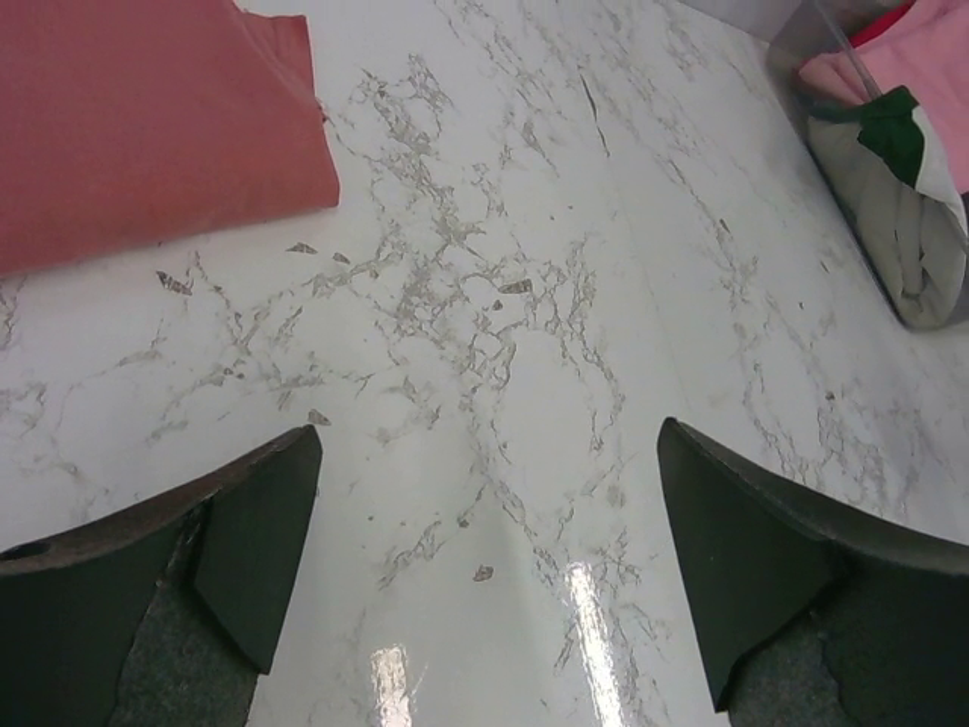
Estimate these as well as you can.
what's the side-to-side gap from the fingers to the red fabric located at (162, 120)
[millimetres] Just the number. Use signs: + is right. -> -141
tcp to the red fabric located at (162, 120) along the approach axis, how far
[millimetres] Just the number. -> 164
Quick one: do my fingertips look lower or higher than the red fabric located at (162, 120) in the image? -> lower
